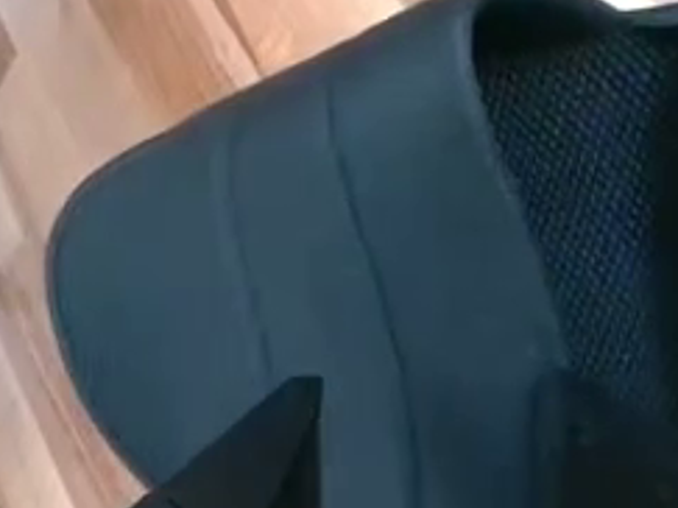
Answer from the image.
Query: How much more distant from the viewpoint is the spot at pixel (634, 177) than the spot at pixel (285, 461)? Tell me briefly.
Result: 4.3 centimeters farther.
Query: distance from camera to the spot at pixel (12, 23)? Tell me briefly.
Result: 34.4 centimeters from the camera.
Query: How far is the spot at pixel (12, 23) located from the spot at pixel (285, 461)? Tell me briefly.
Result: Somewhere around 30.8 centimeters.
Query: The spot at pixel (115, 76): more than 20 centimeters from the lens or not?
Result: yes
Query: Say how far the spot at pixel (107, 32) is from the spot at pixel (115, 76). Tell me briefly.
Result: 1.6 centimeters
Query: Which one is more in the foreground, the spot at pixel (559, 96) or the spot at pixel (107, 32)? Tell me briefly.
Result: the spot at pixel (559, 96)
